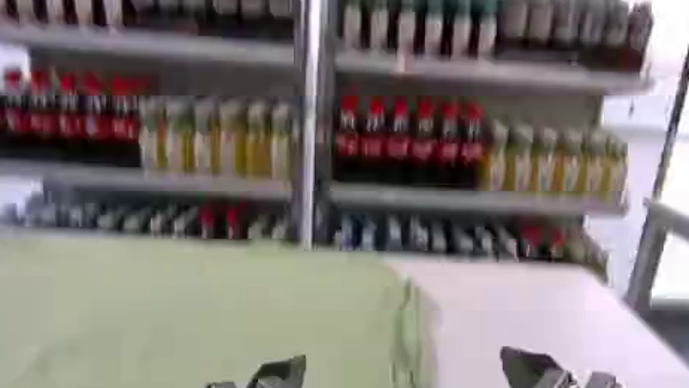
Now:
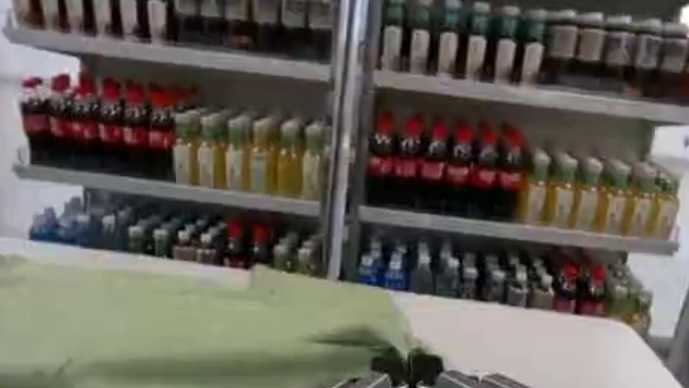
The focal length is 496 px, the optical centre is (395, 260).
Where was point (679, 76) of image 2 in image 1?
[621, 50]
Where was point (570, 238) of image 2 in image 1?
[530, 205]
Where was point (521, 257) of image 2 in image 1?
[486, 226]
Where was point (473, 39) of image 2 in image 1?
[430, 17]
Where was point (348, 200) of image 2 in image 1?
[316, 180]
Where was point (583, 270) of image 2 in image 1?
[544, 235]
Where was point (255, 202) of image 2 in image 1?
[225, 187]
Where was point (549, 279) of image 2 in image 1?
[513, 245]
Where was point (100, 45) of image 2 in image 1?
[54, 36]
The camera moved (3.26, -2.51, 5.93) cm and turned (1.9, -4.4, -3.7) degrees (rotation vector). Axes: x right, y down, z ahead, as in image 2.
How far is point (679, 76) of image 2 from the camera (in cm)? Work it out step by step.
Same point in image 1: (621, 50)
Lens distortion: small
Without the rotation = (621, 50) rotated by (-1.9, 4.4, 3.7) degrees = (679, 78)
Disparity in y = 78 − 76 = 2 px, too small to triangulate
Depth by eye ≈ 128.3 cm
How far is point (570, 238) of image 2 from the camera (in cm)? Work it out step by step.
Same point in image 1: (530, 205)
Lens distortion: small
Without the rotation = (530, 205) rotated by (-1.9, 4.4, 3.7) degrees = (574, 231)
Disparity in y = 231 − 238 = -7 px, too small to triangulate
Depth by eye ≈ 135.4 cm
